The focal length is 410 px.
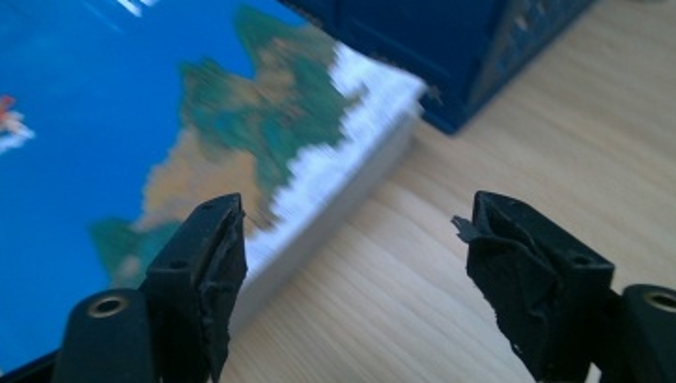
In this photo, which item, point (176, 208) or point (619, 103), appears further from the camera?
point (619, 103)

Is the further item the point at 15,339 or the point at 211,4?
the point at 211,4

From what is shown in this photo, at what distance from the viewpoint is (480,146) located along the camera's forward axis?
0.207 m

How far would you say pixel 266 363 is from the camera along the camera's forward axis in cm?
14.7

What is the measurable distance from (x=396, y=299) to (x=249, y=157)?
80 millimetres

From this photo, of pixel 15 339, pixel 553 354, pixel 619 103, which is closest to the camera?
pixel 553 354

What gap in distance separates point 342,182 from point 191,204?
0.180 feet

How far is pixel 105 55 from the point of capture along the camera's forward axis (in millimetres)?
175

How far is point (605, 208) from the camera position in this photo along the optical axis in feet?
0.626

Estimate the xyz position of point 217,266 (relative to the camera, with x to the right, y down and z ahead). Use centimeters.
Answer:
(-2.4, 1.5, 7.8)

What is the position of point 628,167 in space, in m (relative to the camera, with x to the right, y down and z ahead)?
(0.143, -0.012, 0.205)

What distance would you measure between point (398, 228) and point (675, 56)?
218mm

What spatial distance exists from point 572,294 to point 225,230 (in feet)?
0.212

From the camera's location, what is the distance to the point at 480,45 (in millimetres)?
173

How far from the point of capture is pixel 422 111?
21.4 cm

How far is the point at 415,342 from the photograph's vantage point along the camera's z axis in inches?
6.05

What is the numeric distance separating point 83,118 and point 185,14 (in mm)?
65

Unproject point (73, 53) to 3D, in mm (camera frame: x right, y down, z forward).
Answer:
(-118, -62, 176)

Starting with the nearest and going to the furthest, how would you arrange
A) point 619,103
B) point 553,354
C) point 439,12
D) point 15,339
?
1. point 553,354
2. point 15,339
3. point 439,12
4. point 619,103

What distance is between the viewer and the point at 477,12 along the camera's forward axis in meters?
0.165

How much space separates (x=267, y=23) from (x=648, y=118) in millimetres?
206

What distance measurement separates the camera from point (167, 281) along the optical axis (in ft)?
0.219

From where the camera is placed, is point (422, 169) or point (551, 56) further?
point (551, 56)
